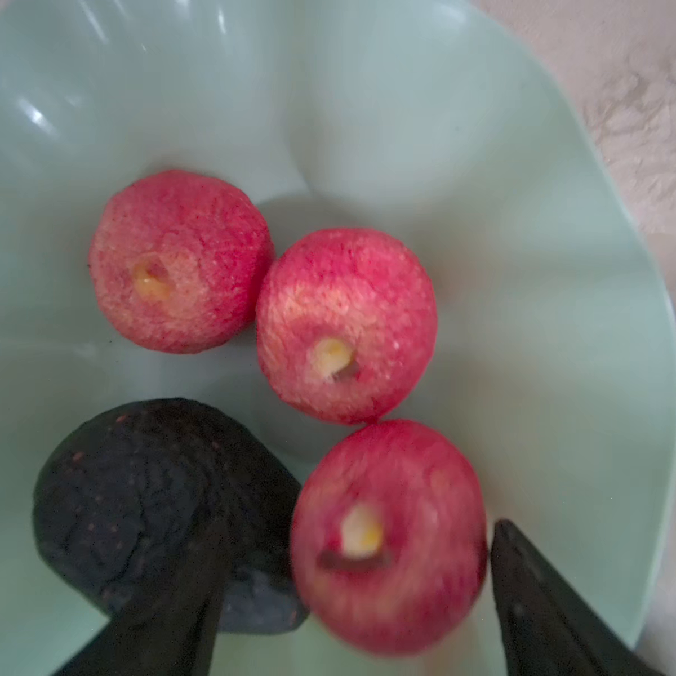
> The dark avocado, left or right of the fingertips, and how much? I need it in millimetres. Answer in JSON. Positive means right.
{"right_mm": -51}
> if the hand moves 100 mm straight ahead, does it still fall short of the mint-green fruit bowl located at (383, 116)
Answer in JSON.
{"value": false}
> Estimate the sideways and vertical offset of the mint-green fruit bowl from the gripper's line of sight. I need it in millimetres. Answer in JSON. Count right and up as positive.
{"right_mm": 9, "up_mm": 90}
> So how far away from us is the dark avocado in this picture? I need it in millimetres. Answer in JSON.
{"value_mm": 100}
